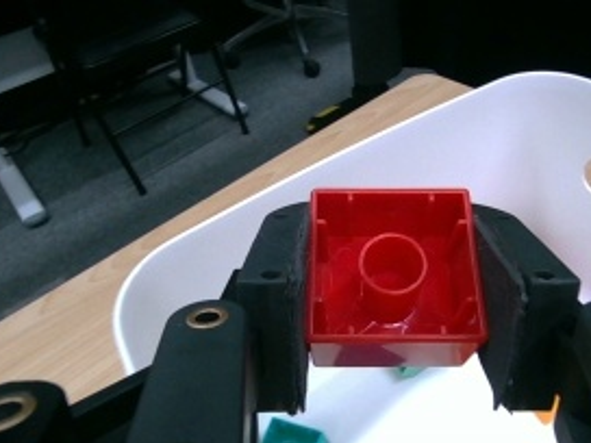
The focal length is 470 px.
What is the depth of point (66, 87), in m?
1.838
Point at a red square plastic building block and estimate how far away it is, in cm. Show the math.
Location: (387, 259)
Endpoints: (396, 190), (396, 365)
Size in the image = 365 - 190 = 175 px
Physical size ~ 3.9 cm
Distance = focal length * physical size / size in the image = 470 * 3.9 / 175 = 10.5 cm
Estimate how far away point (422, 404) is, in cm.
28.6
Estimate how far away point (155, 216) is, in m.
1.504
